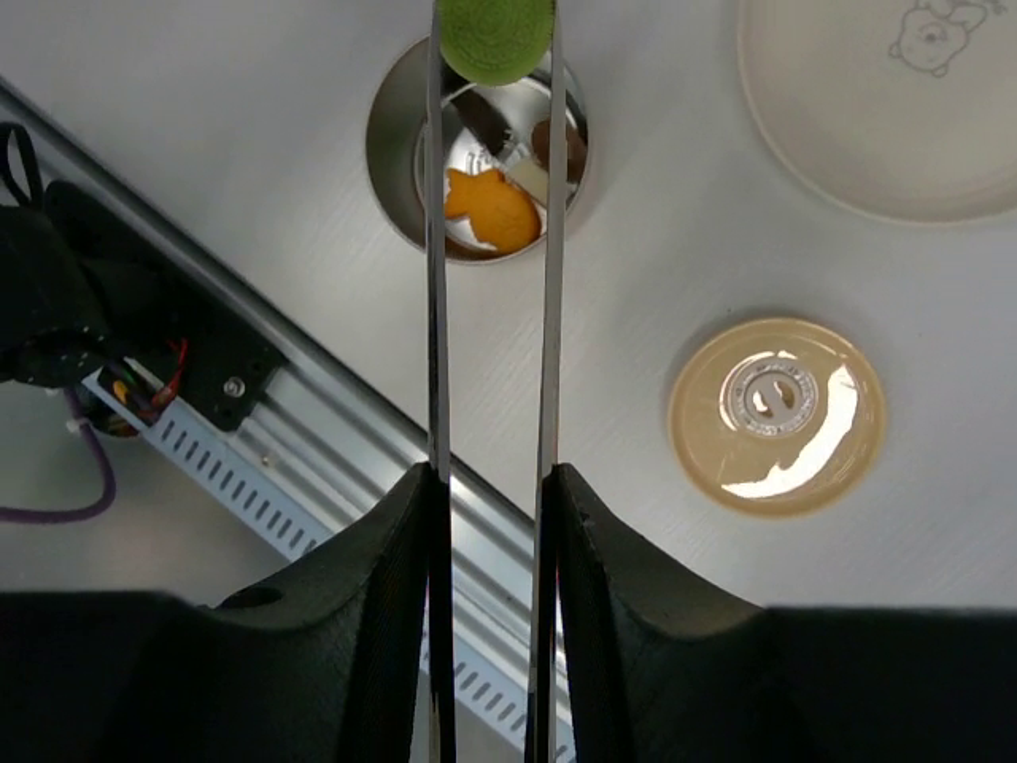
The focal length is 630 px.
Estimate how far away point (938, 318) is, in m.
0.330
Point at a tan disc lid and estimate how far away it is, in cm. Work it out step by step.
Pixel: (779, 406)
Opposite edges: (669, 417), (884, 417)
Size in pixels = 884 − 669 = 215 px
Real size ≈ 11.4 cm
Distance from the camera = focal length × real size / size in pixels = 630 × 11.4 / 215 = 33.4 cm
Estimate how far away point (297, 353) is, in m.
0.410
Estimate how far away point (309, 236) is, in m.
0.395
